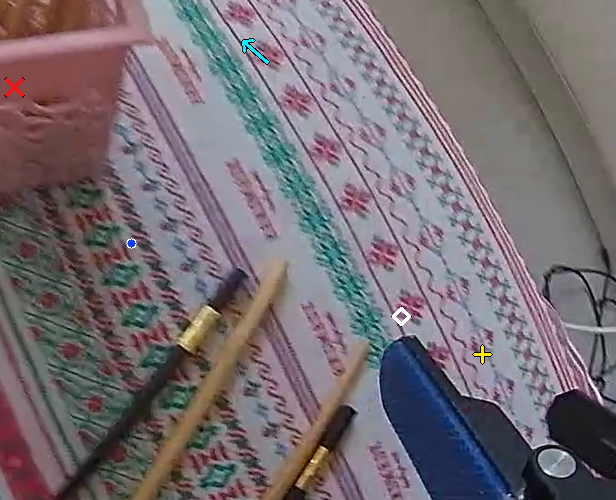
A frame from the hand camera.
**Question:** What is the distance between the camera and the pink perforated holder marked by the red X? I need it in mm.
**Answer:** ~139mm

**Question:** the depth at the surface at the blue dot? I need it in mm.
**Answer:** ~226mm

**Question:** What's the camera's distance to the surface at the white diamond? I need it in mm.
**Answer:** ~271mm

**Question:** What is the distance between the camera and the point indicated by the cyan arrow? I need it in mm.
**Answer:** ~279mm

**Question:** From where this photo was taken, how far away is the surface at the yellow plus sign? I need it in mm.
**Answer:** ~286mm

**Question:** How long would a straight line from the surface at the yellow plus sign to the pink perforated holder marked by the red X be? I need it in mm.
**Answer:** ~248mm

